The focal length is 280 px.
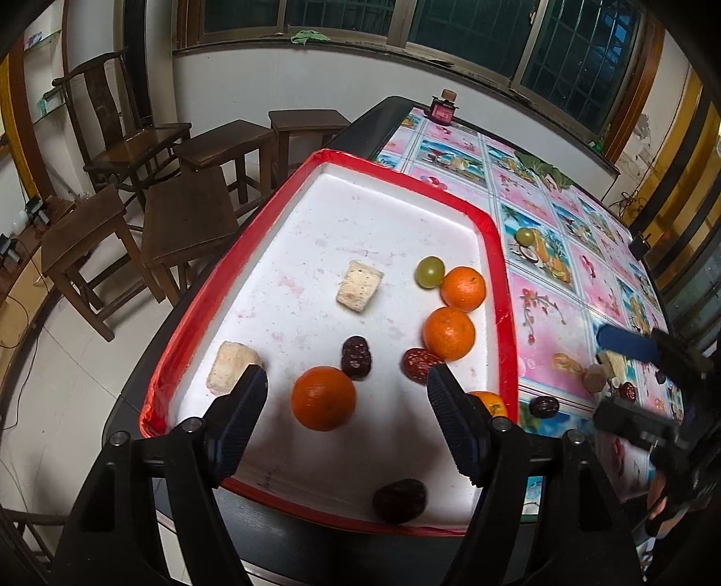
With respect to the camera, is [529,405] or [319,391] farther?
[529,405]

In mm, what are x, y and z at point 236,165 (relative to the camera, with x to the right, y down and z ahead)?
(-552, -652, 1206)

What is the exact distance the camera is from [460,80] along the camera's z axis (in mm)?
943

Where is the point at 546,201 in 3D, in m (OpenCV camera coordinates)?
(0.398, -0.186, 0.424)

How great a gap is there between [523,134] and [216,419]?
1592 mm

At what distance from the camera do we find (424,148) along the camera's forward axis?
16.74 inches

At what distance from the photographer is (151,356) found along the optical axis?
0.506 ft

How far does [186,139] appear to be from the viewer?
1008 mm

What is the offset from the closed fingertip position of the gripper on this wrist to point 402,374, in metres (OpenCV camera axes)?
(0.037, 0.017, 0.043)

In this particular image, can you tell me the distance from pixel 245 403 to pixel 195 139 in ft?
4.062

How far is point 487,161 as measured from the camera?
461 millimetres

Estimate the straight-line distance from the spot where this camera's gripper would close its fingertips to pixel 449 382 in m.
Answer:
0.051

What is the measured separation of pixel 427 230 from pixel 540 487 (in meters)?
0.263

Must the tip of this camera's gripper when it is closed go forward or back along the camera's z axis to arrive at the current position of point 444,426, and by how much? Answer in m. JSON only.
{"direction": "back", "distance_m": 0.040}

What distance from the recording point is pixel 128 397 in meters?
0.133

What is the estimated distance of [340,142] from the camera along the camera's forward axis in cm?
37.9

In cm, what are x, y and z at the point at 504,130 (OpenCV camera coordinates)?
(79.9, -83.5, 105.7)

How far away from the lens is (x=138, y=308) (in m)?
0.945

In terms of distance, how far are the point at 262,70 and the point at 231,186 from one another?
2.358 feet

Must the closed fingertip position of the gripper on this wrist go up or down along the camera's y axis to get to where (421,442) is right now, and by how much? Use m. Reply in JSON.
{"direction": "down", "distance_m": 0.056}

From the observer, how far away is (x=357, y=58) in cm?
99.3

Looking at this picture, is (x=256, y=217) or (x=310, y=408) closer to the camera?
(x=310, y=408)

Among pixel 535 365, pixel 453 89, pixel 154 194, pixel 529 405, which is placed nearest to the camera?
pixel 529 405

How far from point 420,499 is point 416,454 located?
3.4 centimetres

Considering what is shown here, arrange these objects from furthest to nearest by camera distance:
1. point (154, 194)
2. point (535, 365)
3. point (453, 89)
point (453, 89)
point (154, 194)
point (535, 365)

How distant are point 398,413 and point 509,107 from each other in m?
1.484

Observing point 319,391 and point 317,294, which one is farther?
point 317,294
